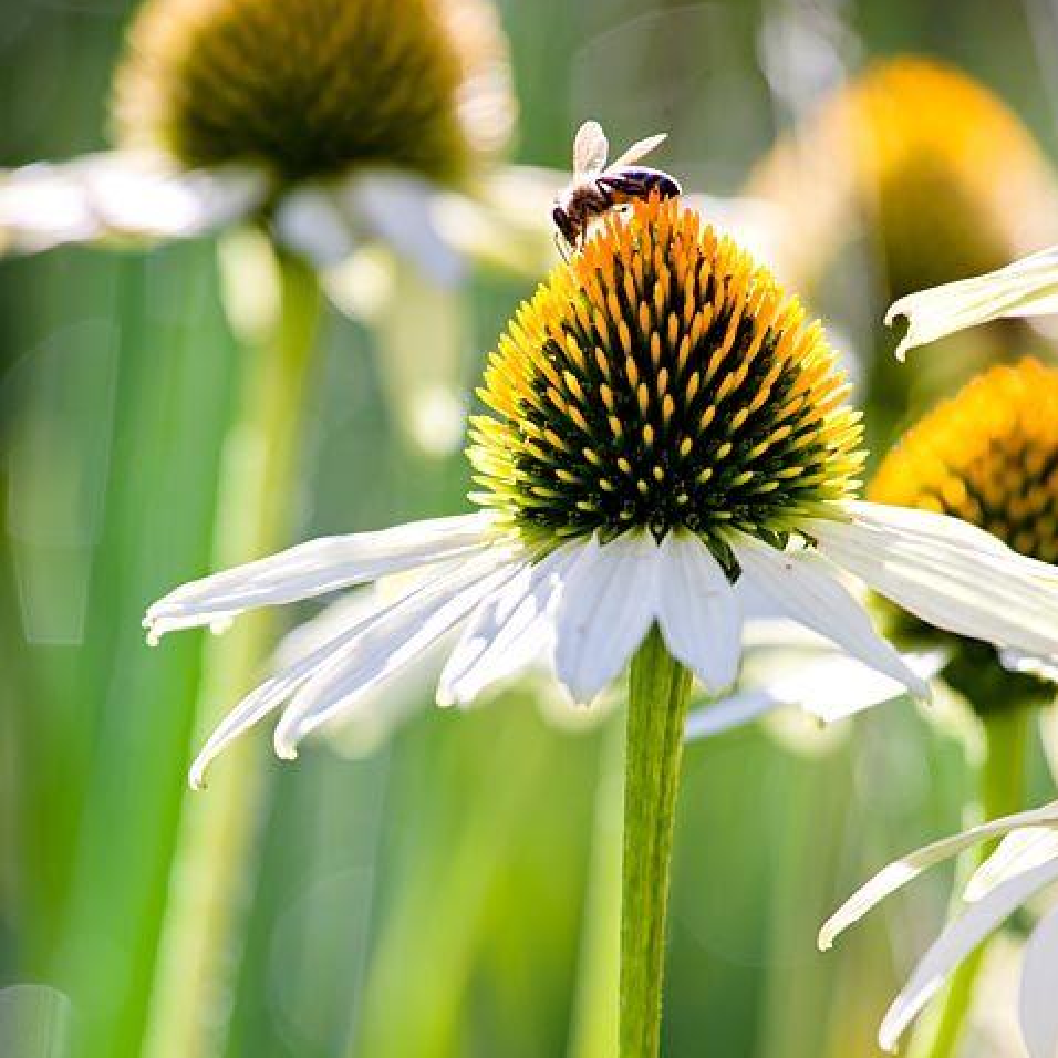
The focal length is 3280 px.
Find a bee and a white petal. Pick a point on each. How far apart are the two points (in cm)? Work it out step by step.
Bee: pixel (605, 182), depth: about 30.7 cm
White petal: pixel (322, 569), depth: about 29.4 cm
Difference in the image plane: about 4.5 cm
Depth difference = 30.7 - 29.4 = 1.3 cm
Distance = sqrt(difference in the image plane^2 + depth difference^2) = sqrt(4.5^2 + 1.3^2) = 4.7 cm
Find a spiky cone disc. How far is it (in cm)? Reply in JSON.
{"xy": [665, 392], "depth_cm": 30.6}
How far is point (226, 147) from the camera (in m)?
0.456
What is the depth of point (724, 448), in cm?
30.2
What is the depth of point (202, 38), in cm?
46.3
